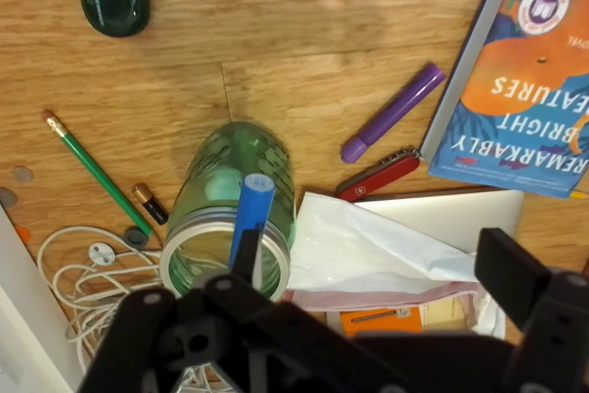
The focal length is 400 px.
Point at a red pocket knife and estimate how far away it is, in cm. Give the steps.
Position in the image: (396, 165)
Edges: (336, 197), (418, 155)
Apparent size = √((418 - 336)² + (197 - 155)²) = 92 px
Physical size ≈ 9.1 cm
Distance from the camera = focal length × physical size / apparent size = 400 × 9.1 / 92 = 39.6 cm
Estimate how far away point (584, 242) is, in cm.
47.5
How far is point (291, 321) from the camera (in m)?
0.091
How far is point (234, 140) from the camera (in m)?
0.332
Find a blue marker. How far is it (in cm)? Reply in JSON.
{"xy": [253, 192], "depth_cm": 20.9}
